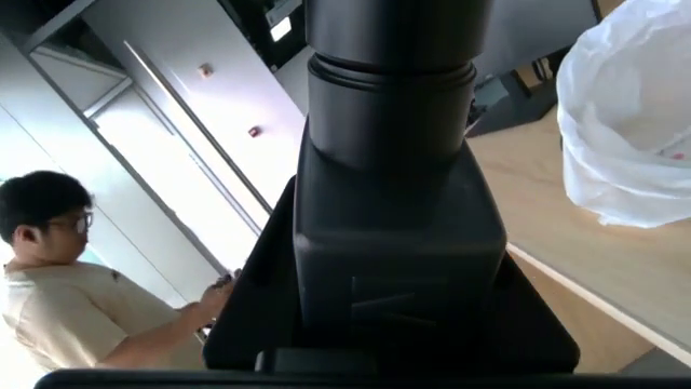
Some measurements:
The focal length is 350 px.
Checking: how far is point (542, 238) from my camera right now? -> 41.5 centimetres
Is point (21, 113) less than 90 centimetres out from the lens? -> no
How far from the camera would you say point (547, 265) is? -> 37.5 centimetres
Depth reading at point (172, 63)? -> 235.4 centimetres
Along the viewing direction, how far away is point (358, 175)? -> 7.1 centimetres
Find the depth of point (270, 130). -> 248.2 centimetres
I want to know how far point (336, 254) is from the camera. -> 6.2 centimetres
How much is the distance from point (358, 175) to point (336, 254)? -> 1.8 centimetres
